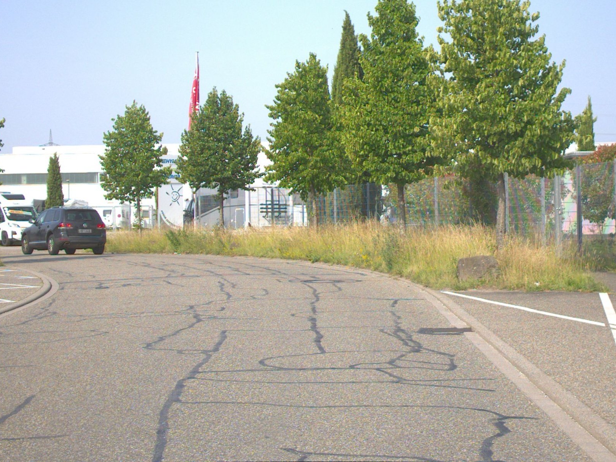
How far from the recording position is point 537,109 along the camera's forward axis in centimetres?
2203

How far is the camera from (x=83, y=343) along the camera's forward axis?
14491 mm

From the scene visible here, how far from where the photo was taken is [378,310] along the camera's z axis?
18498 millimetres

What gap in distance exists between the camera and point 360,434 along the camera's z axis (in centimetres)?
874

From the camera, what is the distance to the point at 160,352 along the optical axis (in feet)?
43.6

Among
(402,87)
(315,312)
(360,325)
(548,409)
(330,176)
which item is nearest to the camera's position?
(548,409)

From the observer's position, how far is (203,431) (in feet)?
29.1

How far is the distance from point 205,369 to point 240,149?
3369cm

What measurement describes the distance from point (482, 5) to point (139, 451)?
15787 millimetres

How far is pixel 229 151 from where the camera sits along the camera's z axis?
44790 millimetres

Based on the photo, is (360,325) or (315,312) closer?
(360,325)

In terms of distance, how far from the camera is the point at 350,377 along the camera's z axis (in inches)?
455

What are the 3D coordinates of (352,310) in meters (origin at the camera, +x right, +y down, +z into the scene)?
(0.62, 1.11, 18.50)

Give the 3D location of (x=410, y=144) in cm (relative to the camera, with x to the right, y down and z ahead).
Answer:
(228, -193, 2942)

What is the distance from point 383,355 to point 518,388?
242cm

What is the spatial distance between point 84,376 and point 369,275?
15.7m

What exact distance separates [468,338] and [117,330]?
14.0 ft

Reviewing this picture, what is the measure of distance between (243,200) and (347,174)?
54.2 ft

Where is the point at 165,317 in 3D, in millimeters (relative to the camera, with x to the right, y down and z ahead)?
(-1892, 1141, 17566)

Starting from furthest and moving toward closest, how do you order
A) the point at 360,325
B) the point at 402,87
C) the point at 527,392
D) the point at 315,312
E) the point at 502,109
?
the point at 402,87 → the point at 502,109 → the point at 315,312 → the point at 360,325 → the point at 527,392

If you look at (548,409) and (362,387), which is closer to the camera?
(548,409)

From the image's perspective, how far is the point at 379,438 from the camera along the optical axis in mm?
8755

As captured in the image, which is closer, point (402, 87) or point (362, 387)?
point (362, 387)
